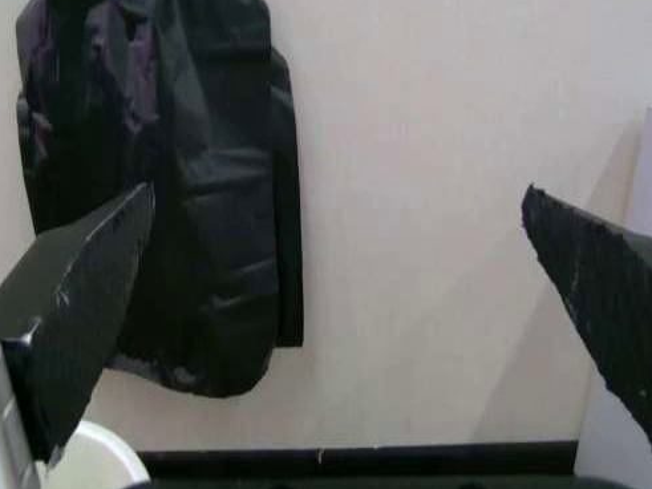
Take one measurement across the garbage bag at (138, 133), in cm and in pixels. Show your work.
Real size ≈ 29.8 cm
Edge pixels: (20, 140), (294, 124)
Apparent size = √((294 - 20)² + (140 - 124)²) = 274 px
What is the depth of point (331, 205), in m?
0.504
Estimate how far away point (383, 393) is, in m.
0.575
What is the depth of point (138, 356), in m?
0.480
